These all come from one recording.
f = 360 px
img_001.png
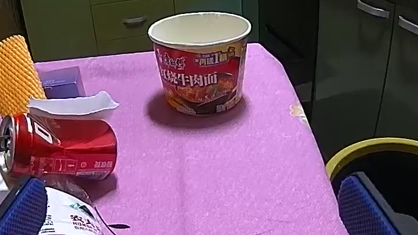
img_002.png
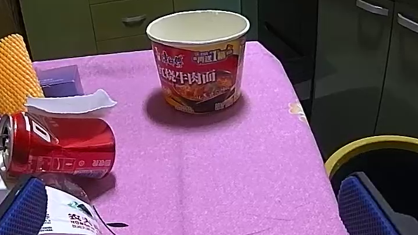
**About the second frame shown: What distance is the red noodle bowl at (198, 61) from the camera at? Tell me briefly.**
About 16.7 inches from the camera.

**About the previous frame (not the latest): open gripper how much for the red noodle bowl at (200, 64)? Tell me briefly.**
The red noodle bowl at (200, 64): about 4.4 inches.

